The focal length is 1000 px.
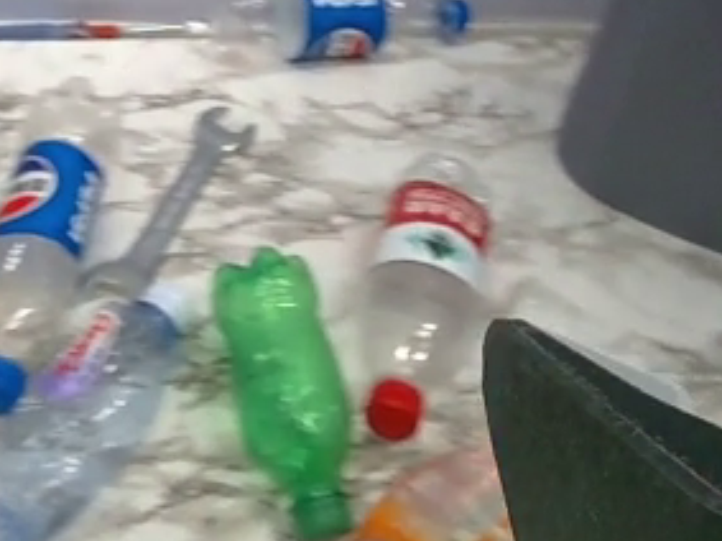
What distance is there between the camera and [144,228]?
64.2cm

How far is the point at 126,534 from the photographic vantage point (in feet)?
1.650

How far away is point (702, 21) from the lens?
0.668 m

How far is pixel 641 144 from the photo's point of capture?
0.746 m

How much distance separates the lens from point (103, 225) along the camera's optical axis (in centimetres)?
63.6

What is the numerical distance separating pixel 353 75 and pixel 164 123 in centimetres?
17.8

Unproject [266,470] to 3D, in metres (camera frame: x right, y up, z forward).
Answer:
(-0.051, -0.106, 0.536)

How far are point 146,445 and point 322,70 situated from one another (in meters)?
0.386

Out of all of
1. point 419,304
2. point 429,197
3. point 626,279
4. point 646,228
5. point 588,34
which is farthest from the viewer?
point 588,34

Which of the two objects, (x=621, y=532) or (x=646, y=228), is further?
(x=646, y=228)

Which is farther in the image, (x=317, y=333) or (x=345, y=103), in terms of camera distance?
(x=345, y=103)

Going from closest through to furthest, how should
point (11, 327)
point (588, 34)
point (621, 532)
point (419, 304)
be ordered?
point (621, 532) → point (11, 327) → point (419, 304) → point (588, 34)

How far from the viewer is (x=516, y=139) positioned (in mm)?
819

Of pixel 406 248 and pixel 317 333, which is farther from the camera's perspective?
pixel 406 248

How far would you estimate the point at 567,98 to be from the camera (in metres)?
0.876

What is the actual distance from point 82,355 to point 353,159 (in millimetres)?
290

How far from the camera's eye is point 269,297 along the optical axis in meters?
0.553

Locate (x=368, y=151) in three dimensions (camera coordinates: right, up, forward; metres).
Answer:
(0.004, 0.090, 0.757)

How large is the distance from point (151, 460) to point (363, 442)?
12.2 centimetres

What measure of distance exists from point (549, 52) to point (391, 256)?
1.268 feet

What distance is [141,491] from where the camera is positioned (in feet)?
1.708

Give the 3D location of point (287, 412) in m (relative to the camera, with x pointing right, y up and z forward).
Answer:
(-0.039, -0.073, 0.524)

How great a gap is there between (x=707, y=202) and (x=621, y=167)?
6.5 centimetres
